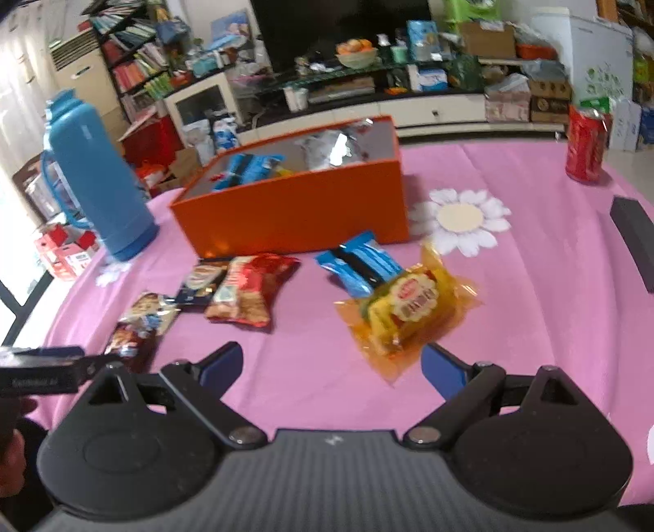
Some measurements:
Where in the image can you see the red can?
=> (584, 147)
Checking: how far is the dark blue pack at pixel (200, 282) from my camera right now (centimetres)? Reply in plain English.
=> Looks like 34.1 cm.
Out of the surface at (437, 118) and the surface at (79, 327), which one is the farther away? Reply in plain English.
=> The surface at (437, 118) lies farther out.
Am I right that the surface at (381, 338) is closer to the camera than the blue thermos, or not?
=> Yes
How far off is the dark red cookie pack at pixel (128, 340) from whoever took this picture (centimetres)? Reply in plain English.
=> That's 29.0 cm.
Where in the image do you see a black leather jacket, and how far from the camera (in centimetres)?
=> I'd need a view that shows the black leather jacket, and this one doesn't.
